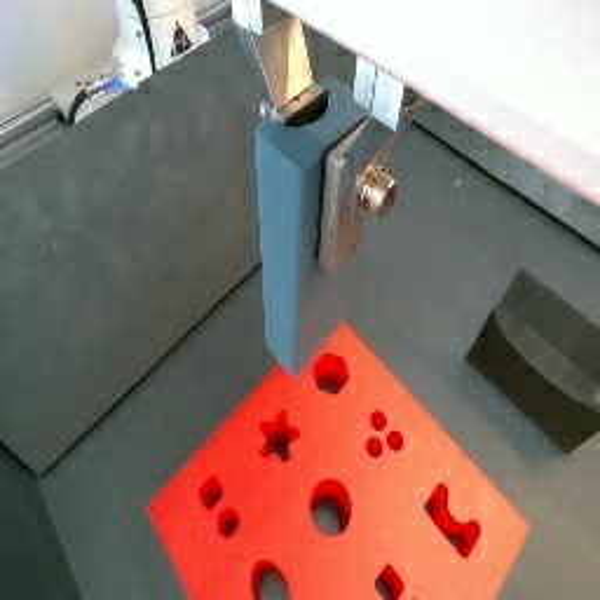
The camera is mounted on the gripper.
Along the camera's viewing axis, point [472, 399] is forty centimetres out.
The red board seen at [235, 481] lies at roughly thirty-two centimetres from the camera.
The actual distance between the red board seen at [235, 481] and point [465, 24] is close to thirty-one centimetres.
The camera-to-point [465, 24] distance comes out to six centimetres.
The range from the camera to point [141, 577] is thirty-four centimetres.
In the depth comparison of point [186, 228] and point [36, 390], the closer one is point [36, 390].
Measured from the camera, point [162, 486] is thirty-seven centimetres away.
